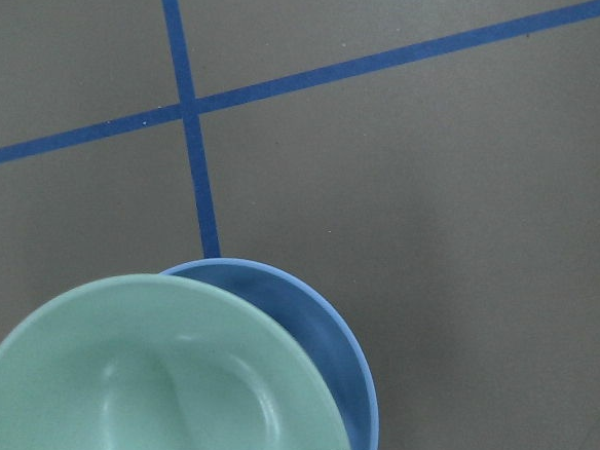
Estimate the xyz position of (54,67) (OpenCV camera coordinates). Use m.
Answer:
(-0.156, -0.101, 0.304)

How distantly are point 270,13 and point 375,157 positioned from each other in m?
0.110

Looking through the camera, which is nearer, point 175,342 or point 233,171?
point 175,342

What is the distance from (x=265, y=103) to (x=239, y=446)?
0.183m

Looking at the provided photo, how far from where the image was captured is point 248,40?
0.937 feet

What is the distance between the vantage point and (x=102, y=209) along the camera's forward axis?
0.286 metres

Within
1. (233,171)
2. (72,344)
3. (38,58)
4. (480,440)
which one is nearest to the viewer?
(72,344)

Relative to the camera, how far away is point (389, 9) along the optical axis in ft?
0.902

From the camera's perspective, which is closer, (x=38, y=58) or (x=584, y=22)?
(x=584, y=22)

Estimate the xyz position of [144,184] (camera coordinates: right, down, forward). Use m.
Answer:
(-0.093, -0.024, 0.283)

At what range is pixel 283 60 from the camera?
0.281m

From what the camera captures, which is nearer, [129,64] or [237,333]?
[237,333]

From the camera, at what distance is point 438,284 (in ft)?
0.823

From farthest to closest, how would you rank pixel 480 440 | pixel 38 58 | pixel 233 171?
pixel 38 58
pixel 233 171
pixel 480 440

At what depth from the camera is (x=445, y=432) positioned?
24.1 cm

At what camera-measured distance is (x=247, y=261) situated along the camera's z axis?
25.0cm

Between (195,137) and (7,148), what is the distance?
12.5cm

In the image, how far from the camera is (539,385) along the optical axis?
23.7cm

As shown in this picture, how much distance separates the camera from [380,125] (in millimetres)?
266

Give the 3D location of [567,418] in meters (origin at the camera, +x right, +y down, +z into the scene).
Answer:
(0.133, 0.096, 0.233)

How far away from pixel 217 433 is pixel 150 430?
28mm

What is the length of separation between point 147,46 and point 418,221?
0.197m

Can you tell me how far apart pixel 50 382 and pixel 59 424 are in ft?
0.057
